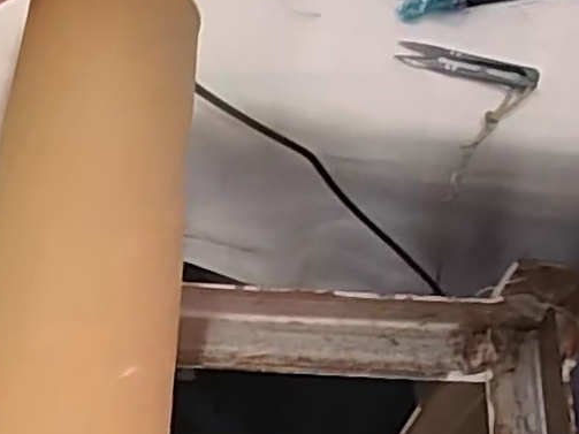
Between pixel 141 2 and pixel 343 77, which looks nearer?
pixel 141 2

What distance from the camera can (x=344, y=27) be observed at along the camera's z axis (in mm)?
638

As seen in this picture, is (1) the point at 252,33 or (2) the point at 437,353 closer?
(2) the point at 437,353

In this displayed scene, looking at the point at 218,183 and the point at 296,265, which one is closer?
the point at 218,183

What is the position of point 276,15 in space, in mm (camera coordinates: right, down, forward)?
(-10, -157, 637)

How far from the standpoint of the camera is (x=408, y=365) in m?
0.306

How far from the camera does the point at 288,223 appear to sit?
740mm

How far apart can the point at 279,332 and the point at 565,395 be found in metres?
0.108

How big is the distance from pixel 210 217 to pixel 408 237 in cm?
17.9

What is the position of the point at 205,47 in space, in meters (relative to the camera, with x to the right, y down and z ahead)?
(-0.063, -0.128, 0.617)

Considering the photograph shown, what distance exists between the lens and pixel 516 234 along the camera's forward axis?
2.140ft

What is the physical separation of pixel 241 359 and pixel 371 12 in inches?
15.79

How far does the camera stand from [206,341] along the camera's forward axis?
1.019ft

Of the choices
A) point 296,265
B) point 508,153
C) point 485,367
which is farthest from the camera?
point 296,265

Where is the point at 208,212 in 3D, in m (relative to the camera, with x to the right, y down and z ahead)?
(-0.072, -0.004, 0.730)

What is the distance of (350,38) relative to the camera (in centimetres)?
62.8

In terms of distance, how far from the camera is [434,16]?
0.630 meters

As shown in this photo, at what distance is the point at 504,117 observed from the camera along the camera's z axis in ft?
1.891

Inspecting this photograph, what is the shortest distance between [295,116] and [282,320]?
0.302 meters

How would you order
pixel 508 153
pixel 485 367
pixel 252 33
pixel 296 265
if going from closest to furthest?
1. pixel 485 367
2. pixel 508 153
3. pixel 252 33
4. pixel 296 265

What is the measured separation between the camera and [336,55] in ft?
2.036

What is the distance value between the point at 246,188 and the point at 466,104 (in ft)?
0.646

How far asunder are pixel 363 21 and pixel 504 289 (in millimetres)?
381
